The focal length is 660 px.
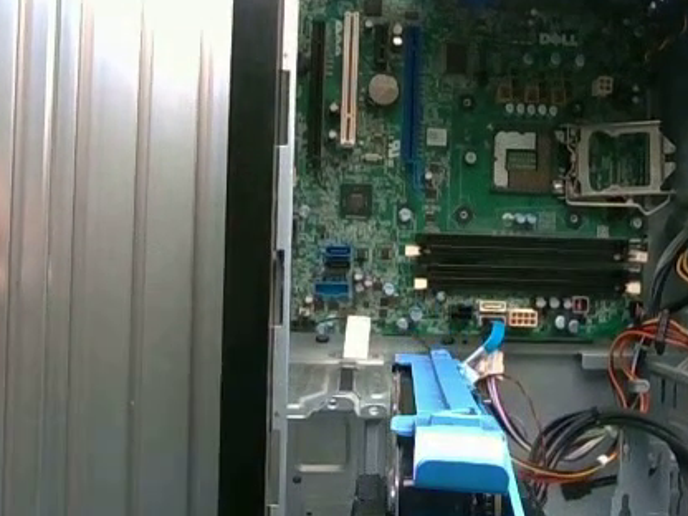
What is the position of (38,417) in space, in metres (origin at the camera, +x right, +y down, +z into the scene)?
(-0.201, 0.106, 0.456)

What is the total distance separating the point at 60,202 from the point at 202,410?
6.62 inches

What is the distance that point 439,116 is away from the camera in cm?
42.9

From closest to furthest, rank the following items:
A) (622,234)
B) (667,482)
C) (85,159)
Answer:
1. (667,482)
2. (622,234)
3. (85,159)

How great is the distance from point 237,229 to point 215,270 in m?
0.184

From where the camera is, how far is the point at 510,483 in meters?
0.124

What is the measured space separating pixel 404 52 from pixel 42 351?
312mm

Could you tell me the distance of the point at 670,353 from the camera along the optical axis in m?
0.394

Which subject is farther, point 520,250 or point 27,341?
point 27,341

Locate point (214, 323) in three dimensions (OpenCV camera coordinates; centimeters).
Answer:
(-8.7, 4.4, 45.3)

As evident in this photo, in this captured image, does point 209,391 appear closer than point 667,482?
No

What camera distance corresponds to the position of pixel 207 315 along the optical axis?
45.3 centimetres

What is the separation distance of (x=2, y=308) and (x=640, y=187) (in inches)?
16.81

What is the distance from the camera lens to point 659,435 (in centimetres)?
35.6

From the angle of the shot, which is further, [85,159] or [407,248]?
[85,159]

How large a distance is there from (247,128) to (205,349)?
219 mm

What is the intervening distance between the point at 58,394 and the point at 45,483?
6.0 centimetres

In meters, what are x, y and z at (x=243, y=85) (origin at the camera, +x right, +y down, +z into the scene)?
(-0.041, -0.071, 0.274)

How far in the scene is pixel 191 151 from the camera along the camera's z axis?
17.79 inches

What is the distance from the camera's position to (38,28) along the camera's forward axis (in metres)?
0.453

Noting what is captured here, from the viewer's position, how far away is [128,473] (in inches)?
17.90

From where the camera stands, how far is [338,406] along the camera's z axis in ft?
0.953

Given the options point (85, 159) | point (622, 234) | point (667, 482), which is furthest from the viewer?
point (85, 159)
